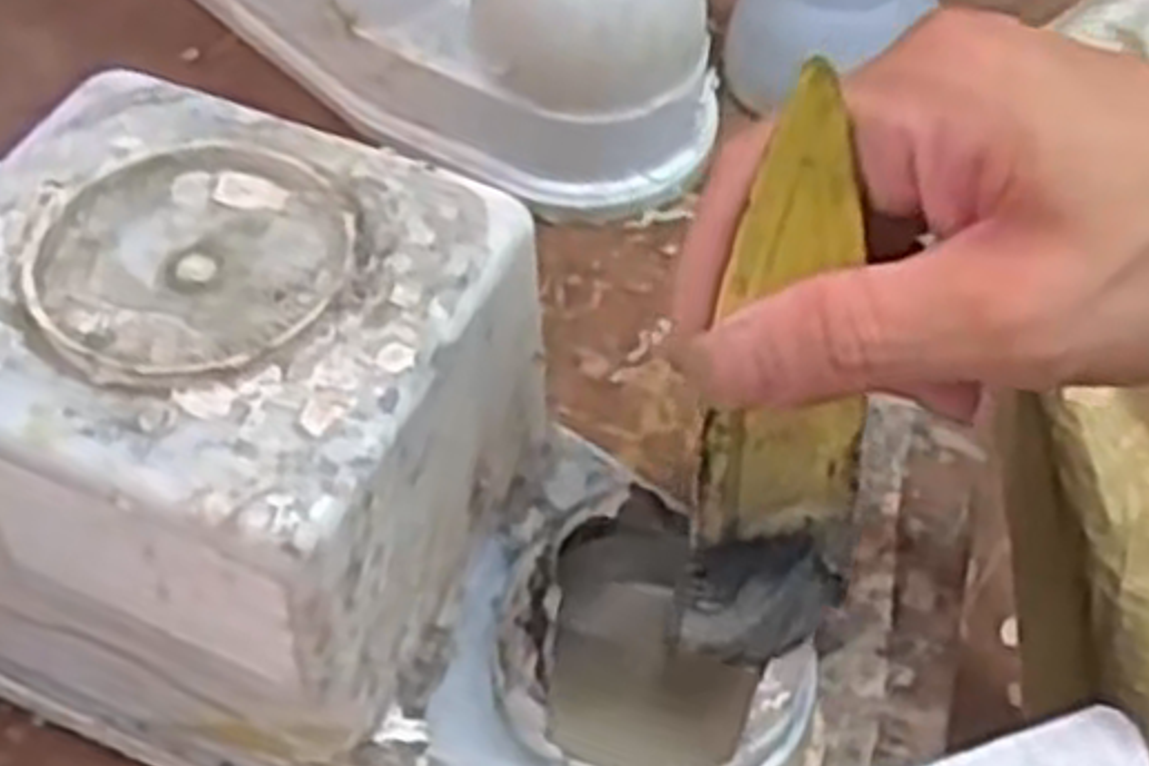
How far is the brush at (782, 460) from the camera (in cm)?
30.4
